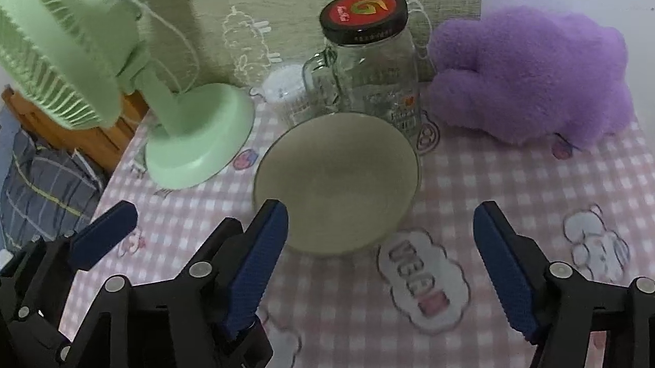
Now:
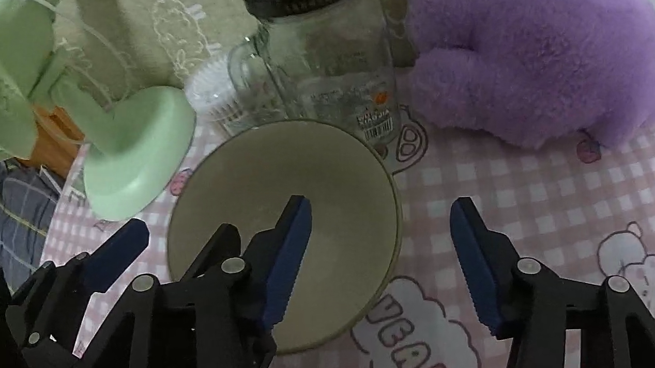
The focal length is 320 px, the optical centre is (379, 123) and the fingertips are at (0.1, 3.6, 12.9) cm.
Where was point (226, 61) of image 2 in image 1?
[300, 67]
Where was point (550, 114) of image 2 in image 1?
[529, 119]
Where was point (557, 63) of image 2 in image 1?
[533, 82]
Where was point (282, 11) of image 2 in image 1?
[350, 40]
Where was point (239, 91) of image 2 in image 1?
[309, 90]
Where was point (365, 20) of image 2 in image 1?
[401, 48]
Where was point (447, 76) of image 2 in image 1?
[456, 89]
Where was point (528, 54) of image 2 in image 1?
[513, 75]
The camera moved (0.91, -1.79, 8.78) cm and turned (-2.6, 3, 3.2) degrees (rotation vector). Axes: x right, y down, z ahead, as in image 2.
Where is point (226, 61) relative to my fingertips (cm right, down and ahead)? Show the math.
Match in image 1: (300, 67)
Lens distortion: too large to triangulate
Depth ≈ 22.0 cm
Right of the camera ≈ -11.7 cm
Down from the camera ≈ -4.8 cm
Offset = (right, down, depth) - fingertips = (-11.7, -4.8, 22.0) - (0.1, 3.6, 12.9) = (-11.8, -8.4, 9.1) cm
Would closing now pinch that exact spot? no
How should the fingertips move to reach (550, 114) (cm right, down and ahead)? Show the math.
Match in image 1: (529, 119)
Lens distortion: large, but it has little effect on this depth
Corrected for the turn = (529, 119) rotated by (2.6, -3, -3.2) degrees = (508, 97)
Shift in x = 508 - 550 = -42 px
Pixels from centre = 508 - 379 = 129 px
Depth = (focal length * move right - pixels from centre * move ahead) / shift = (320 * 0.91 - 129 * 8.78) / (-42) = (291.2 - 1132.62) / (-42) = -841.42 / (-42) = 20.0 cm
Right of the camera ≈ 11.9 cm
Down from the camera ≈ -0.6 cm
Offset = (right, down, depth) - fingertips = (11.9, -0.6, 20.0) - (0.1, 3.6, 12.9) = (11.8, -4.2, 7.1) cm
Would closing now pinch that exact spot? no
